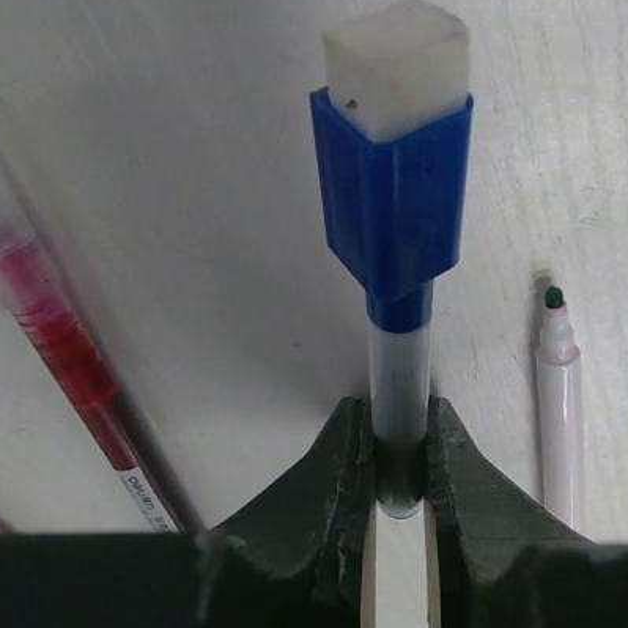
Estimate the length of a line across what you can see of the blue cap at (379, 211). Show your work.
Real size ~ 1.7 cm
Endpoints: (323, 208), (460, 216)
Size in pixels = sqrt((460 - 323)**2 + (216 - 208)**2) = 137 px
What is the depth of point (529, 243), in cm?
12.9
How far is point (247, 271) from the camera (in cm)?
13.0
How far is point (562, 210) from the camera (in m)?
0.13
